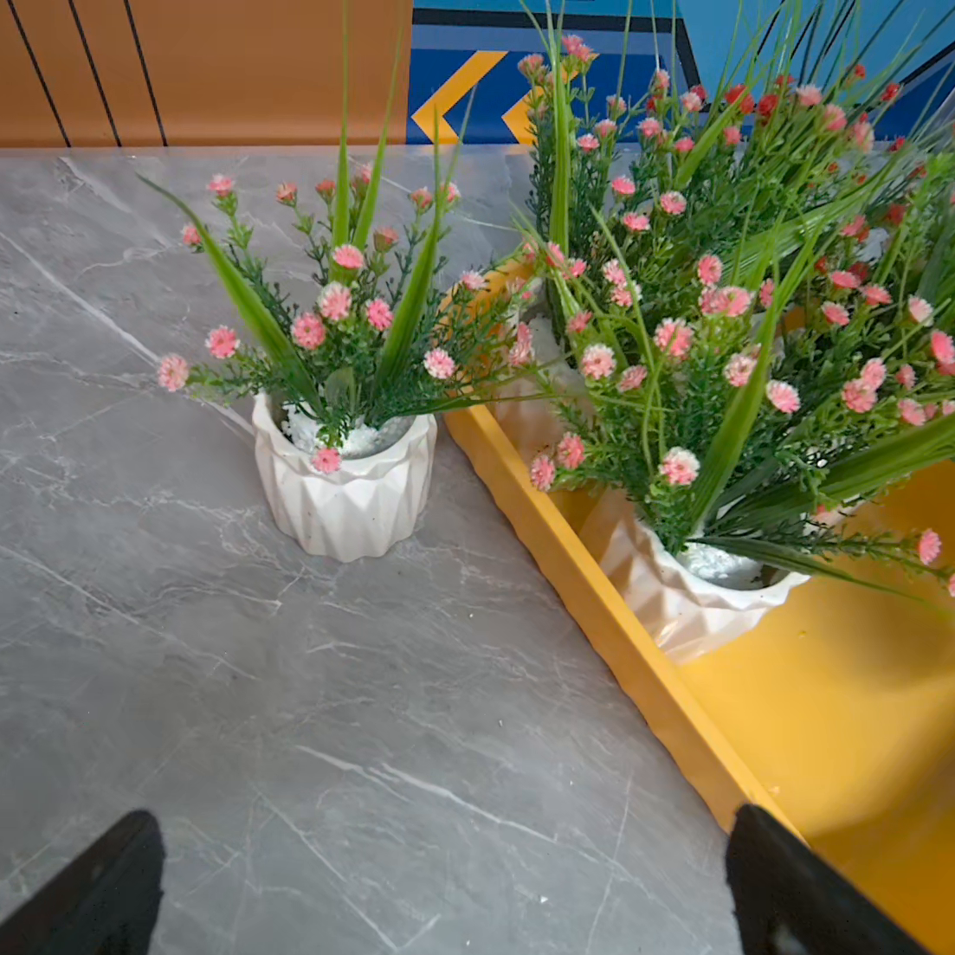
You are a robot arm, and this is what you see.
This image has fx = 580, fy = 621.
<question>Suppose you drive the end effector forward by 0.3 m. Would you still come up short of the shallow yellow storage box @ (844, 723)?</question>
<answer>no</answer>
<question>Is the shallow yellow storage box rightward of where the gripper currently is?</question>
<answer>yes</answer>
